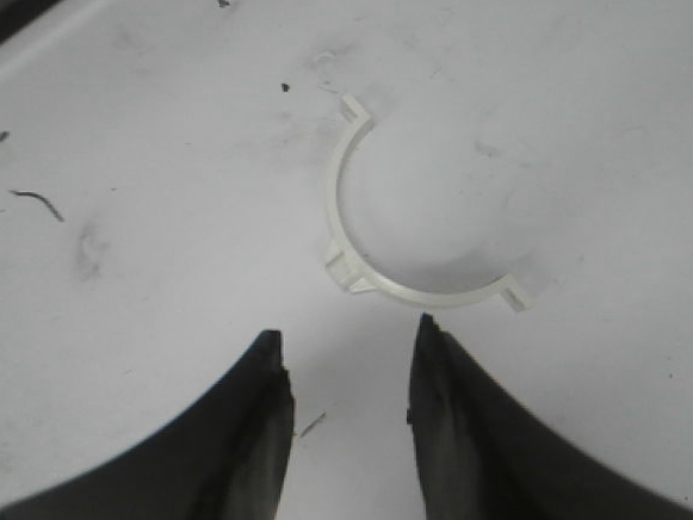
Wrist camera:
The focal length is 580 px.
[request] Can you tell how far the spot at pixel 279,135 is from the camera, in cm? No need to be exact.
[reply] 33 centimetres
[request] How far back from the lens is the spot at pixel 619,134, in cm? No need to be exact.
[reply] 33 centimetres
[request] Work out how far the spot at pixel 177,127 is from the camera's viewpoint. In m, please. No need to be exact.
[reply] 0.33 metres
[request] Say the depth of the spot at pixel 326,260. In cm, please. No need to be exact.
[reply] 32 centimetres
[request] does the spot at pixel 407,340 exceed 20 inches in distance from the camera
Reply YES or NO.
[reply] NO
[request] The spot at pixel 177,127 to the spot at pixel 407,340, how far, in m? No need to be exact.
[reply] 0.17 metres
